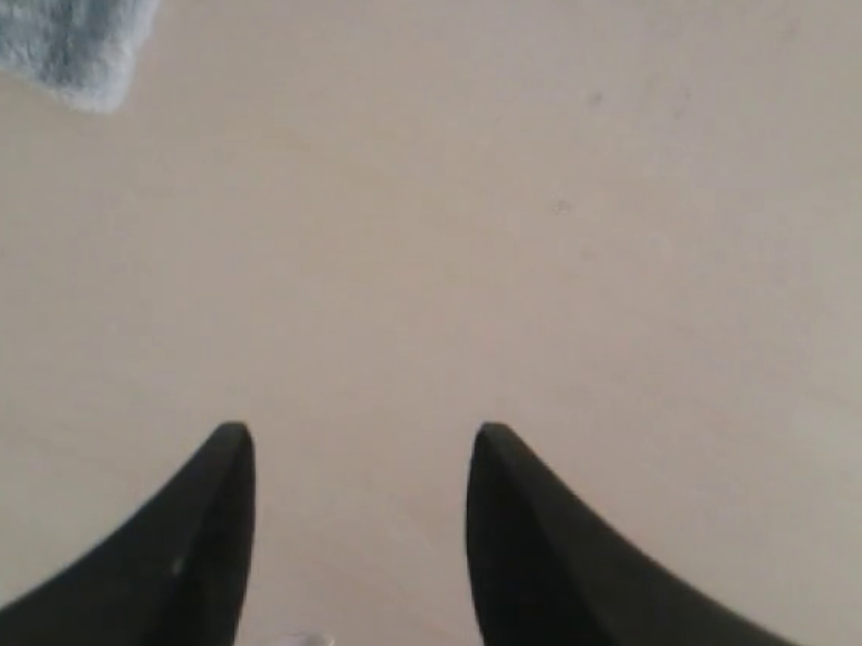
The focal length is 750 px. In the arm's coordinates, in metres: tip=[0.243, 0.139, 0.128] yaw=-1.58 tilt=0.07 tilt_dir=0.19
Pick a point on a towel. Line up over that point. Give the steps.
Towel: at (57, 16)
Spot straight below the gripper: (368, 266)
Error right in the picture ≈ -0.092 m
Error up in the picture ≈ 0.073 m
Picture right, in the arm's axes = (cos(yaw), sin(yaw)) = (cos(-1.58), sin(-1.58)) = (-0.009, -1.000)
Picture up, in the arm's axes = (-sin(yaw), cos(yaw)) = (1.000, -0.009)
Move = error right × picture right + error up × picture up = -0.092 × (-0.009, -1.000) + 0.073 × (1.000, -0.009) = (0.074, 0.091) m
Goal = tip + move = (0.243, 0.139) + (0.074, 0.091) = (0.317, 0.230) m
Distance to move = √(0.074² + 0.091²) = 0.117 m
Already lined up (within 0.02 m)? 0.117 ≥ 0.02, so no
